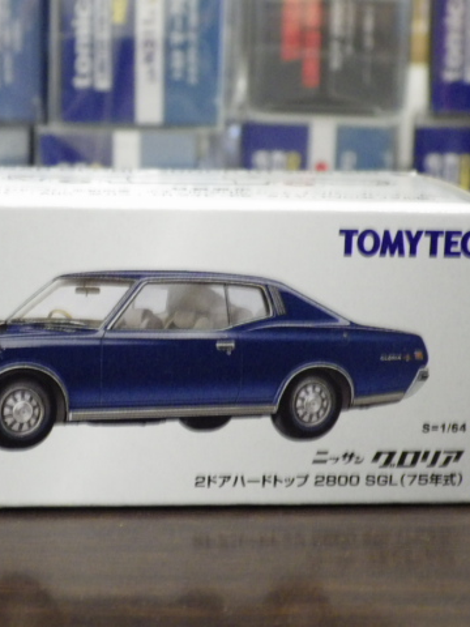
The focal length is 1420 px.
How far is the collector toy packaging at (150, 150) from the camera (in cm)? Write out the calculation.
Edge pixels: (35, 146), (238, 147)
True size ≈ 6.0 cm
Size in pixels = √((238 − 35)² + (147 − 146)²) = 203 px
Distance from the camera = focal length × true size ÷ size in pixels = 1420 × 6.0 ÷ 203 = 42.0 cm
